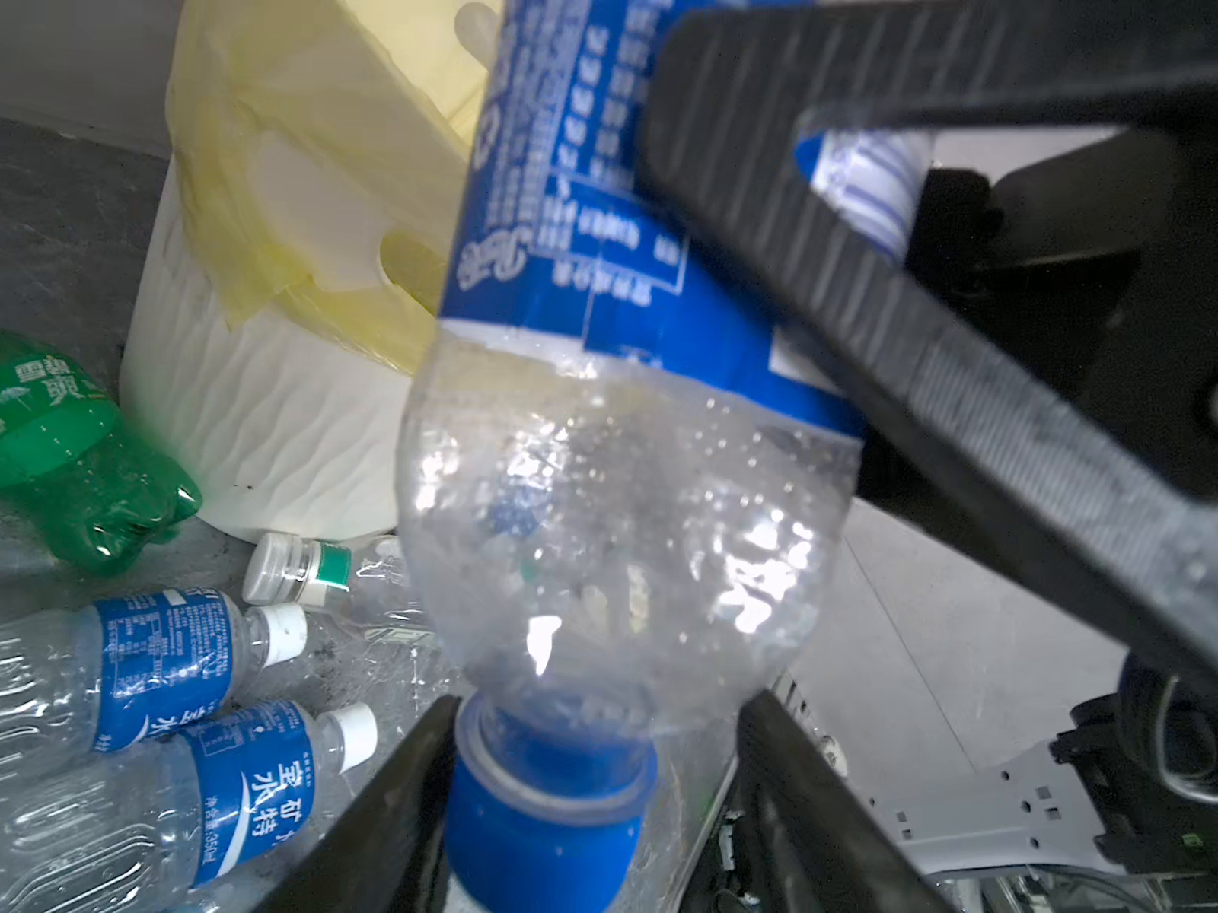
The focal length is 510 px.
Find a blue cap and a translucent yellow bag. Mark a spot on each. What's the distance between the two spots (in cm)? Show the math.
Blue cap: pixel (541, 850), depth: about 6.8 cm
Translucent yellow bag: pixel (358, 77), depth: about 14.8 cm
Offset across the image: about 16.1 cm
Depth offset = 14.8 - 6.8 = 8.0 cm
Distance = sqrt(offset across the image^2 + depth offset^2) = sqrt(16.1^2 + 8.0^2) = 18.0 cm
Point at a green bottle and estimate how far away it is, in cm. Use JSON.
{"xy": [19, 416], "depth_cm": 23.7}
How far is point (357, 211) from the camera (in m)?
0.17
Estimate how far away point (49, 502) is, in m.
0.24
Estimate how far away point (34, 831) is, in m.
0.19
